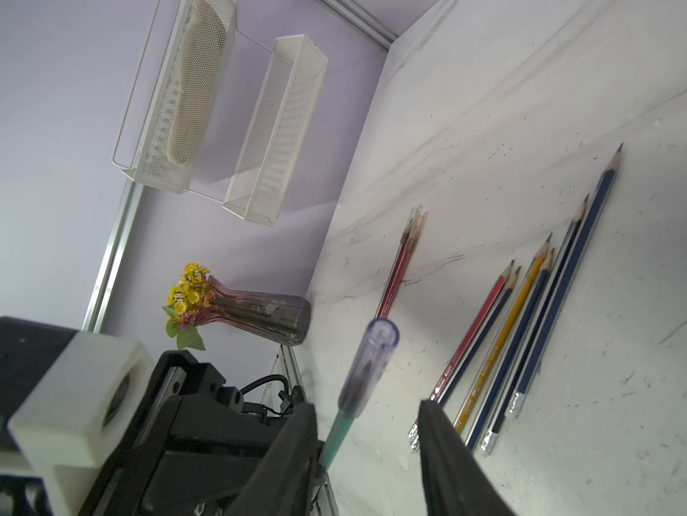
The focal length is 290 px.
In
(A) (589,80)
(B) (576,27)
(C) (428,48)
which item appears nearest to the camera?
(A) (589,80)

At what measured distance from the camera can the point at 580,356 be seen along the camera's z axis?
0.561 feet

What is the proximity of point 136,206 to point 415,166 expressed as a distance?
1.819 feet

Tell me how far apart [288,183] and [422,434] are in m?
0.55

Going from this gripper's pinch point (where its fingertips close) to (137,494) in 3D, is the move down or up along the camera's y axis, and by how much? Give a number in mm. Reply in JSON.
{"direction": "down", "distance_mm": 50}

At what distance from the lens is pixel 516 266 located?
8.93 inches

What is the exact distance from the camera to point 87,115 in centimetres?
56.5

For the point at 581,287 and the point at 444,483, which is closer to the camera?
the point at 444,483

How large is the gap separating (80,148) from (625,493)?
82.5cm

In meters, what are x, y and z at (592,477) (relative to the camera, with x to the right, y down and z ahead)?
(0.138, 0.113, 0.152)

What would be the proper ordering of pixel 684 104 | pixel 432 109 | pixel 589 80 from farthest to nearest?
1. pixel 432 109
2. pixel 589 80
3. pixel 684 104

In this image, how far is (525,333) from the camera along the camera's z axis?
0.668 ft

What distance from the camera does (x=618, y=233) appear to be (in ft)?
0.55

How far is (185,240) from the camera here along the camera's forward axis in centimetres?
66.3

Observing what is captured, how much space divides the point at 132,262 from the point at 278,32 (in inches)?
21.76

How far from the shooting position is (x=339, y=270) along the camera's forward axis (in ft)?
1.87

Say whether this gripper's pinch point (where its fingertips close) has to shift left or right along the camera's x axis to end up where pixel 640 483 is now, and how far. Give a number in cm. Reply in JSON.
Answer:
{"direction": "right", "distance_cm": 14.1}

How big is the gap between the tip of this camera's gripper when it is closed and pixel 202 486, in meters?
0.10

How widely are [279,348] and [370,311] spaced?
46.2cm

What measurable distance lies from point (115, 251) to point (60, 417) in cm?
64.4

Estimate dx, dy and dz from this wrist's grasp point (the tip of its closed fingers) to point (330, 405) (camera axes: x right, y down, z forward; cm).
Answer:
(-2.6, 16.3, 35.9)

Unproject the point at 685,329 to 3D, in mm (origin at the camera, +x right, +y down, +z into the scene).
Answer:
(172, 33, 133)

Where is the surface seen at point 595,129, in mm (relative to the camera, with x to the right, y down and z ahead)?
(184, -87, 196)

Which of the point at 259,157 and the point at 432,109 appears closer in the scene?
the point at 432,109

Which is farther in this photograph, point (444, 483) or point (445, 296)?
point (445, 296)

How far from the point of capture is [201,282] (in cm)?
58.3

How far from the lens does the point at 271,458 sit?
72 mm
